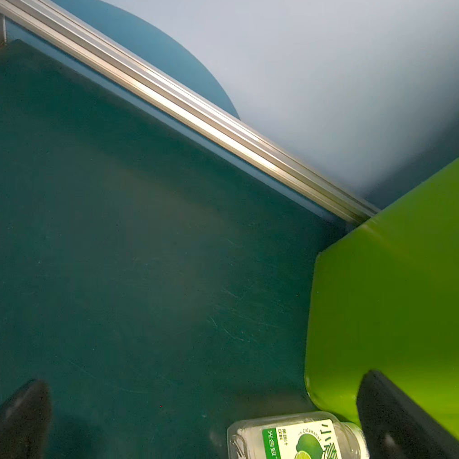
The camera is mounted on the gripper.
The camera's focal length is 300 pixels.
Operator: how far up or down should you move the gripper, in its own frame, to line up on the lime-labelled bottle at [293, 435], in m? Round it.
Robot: Shift 0.23 m down.
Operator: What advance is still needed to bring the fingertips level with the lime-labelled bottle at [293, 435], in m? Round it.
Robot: Around 0.11 m forward.
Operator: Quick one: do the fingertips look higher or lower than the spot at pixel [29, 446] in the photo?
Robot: In the photo, the fingertips appear higher than the spot at pixel [29, 446].
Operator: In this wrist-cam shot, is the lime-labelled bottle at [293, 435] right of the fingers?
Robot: yes
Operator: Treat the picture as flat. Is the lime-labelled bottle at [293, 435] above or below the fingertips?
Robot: The lime-labelled bottle at [293, 435] appears below the fingertips in the picture.
